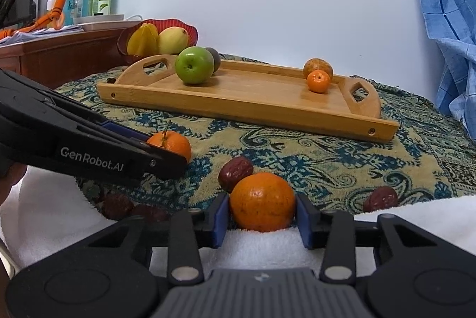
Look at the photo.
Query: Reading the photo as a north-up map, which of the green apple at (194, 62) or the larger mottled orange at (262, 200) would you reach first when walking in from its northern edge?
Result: the green apple
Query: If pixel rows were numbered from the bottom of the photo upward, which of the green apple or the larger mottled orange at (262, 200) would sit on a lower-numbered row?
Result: the larger mottled orange
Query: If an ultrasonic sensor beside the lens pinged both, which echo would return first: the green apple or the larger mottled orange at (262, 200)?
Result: the larger mottled orange
